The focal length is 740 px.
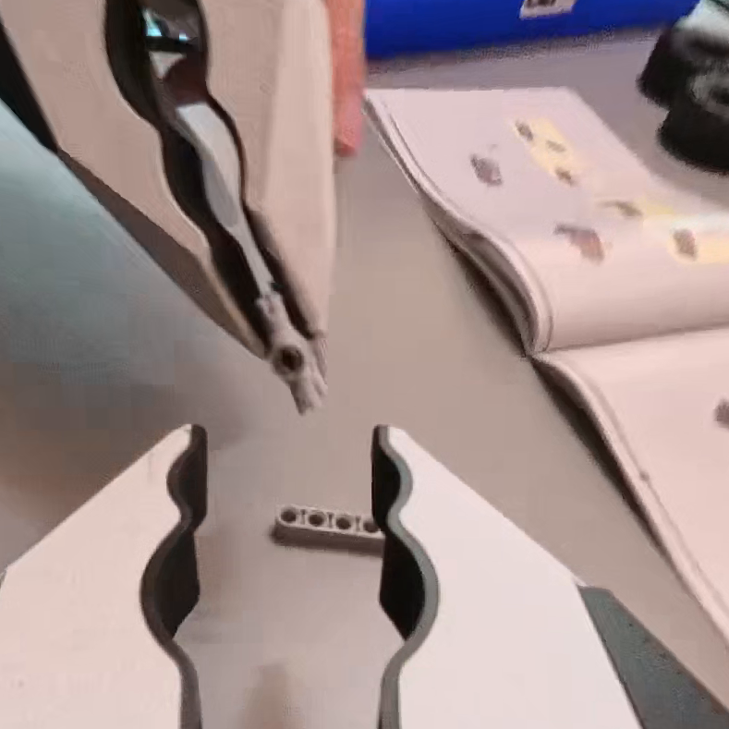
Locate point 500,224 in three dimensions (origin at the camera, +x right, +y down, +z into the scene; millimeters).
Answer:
(54, -53, 334)

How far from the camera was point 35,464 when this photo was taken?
0.213 metres

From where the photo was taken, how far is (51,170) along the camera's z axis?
1.057 ft

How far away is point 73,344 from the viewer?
252 mm

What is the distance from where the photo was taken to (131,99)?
165 millimetres

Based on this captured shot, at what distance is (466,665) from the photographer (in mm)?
78

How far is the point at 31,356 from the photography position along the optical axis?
245 millimetres

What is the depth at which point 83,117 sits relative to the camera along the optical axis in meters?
0.164

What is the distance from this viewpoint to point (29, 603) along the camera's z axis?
0.268 ft

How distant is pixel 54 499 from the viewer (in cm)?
20.6
